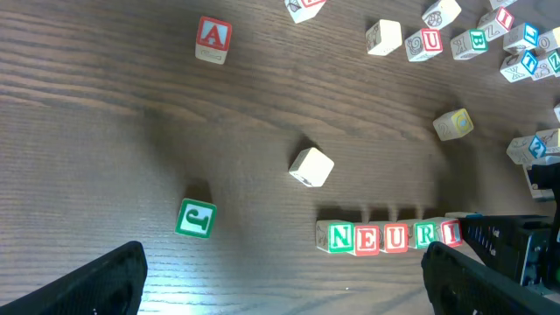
From the camera's view, which side of the pale-sided cube at pixel <383, 35> faces away from the green cube at pixel <197, 213>, right or left, so a sideways reach there won't hit the green cube at pixel <197, 213>?
right
To drop the pale-sided cube at pixel <383, 35> out of the shot soonest, which way should the camera pan, left or right?
left
